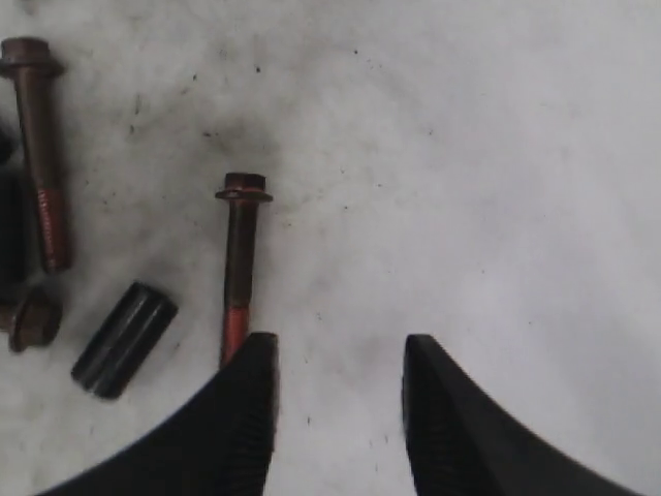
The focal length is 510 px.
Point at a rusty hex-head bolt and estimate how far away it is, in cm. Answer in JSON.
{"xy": [31, 320], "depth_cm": 15.9}
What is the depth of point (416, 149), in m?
0.211
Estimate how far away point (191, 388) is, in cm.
18.3
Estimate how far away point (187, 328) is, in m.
0.184
